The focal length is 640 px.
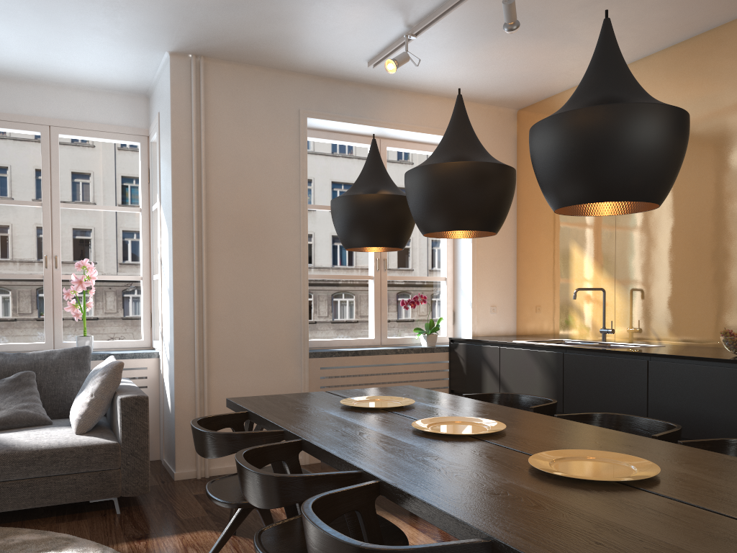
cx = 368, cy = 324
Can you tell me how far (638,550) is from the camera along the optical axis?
4.01ft

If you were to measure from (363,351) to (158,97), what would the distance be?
7.71ft

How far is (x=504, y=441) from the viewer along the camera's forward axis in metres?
2.20

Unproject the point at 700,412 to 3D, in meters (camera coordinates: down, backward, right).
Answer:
(0.44, -3.14, 1.64)

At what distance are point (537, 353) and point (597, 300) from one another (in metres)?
0.80

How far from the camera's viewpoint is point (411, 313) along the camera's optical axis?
53060 mm

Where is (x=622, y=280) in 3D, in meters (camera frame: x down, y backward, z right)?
(-0.31, -4.42, 1.77)

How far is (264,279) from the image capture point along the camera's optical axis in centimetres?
444

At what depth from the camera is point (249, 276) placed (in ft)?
14.4

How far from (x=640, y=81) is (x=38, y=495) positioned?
14.6 feet

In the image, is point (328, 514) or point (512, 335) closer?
point (328, 514)

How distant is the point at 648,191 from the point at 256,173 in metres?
3.23

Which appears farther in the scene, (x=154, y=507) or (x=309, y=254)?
(x=309, y=254)

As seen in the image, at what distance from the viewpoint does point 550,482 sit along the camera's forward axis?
169cm

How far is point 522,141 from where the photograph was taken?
533cm

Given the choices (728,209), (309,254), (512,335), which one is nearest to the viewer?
(728,209)

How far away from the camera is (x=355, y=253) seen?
173ft

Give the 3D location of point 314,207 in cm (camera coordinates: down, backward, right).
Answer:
(-89, -486, -41)

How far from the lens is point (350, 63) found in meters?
4.32

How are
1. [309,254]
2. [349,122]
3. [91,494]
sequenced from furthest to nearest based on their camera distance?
1. [309,254]
2. [349,122]
3. [91,494]

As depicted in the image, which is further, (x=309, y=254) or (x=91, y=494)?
(x=309, y=254)

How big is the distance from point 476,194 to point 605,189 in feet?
2.07

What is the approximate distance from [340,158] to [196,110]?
50.0m
